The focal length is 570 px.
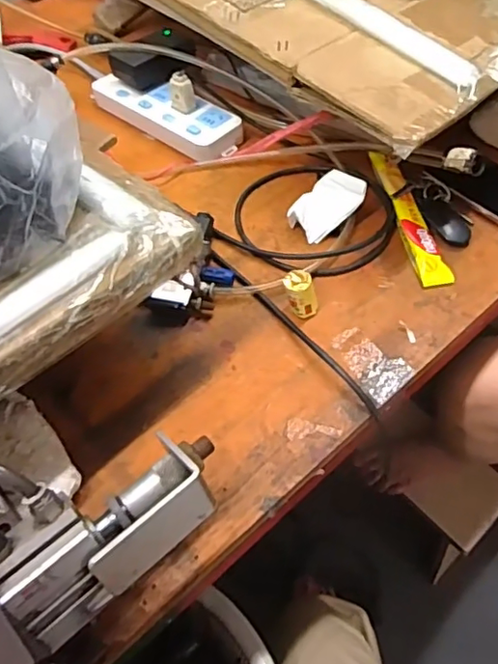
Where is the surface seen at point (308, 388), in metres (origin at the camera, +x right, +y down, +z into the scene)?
(0.051, 0.046, 0.478)

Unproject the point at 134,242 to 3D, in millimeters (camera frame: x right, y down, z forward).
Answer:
(-77, -62, 393)

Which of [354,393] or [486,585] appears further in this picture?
[486,585]

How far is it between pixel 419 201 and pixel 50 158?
0.372 meters

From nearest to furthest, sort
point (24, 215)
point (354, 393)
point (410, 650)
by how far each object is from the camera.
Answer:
point (24, 215) → point (354, 393) → point (410, 650)

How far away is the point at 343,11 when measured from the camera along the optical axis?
1.861ft

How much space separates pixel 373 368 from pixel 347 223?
0.170 metres

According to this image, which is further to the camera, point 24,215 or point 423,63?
point 423,63

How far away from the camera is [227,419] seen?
473 millimetres

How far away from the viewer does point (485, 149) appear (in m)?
0.648

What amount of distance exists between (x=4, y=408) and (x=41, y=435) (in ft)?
0.110

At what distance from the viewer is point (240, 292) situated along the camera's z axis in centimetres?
54.3

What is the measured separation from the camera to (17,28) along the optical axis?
85.5 cm

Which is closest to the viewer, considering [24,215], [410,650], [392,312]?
[24,215]

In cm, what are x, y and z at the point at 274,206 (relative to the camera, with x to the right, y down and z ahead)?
(2.9, -13.8, 60.9)

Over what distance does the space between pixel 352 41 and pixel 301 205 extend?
17.3cm

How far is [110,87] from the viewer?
0.715 meters

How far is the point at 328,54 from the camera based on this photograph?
21.31 inches

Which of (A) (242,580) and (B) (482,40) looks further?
(A) (242,580)

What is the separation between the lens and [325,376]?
0.483 m

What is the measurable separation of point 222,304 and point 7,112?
0.243 meters

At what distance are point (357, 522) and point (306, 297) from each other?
702mm

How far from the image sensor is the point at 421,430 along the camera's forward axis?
95.4 centimetres
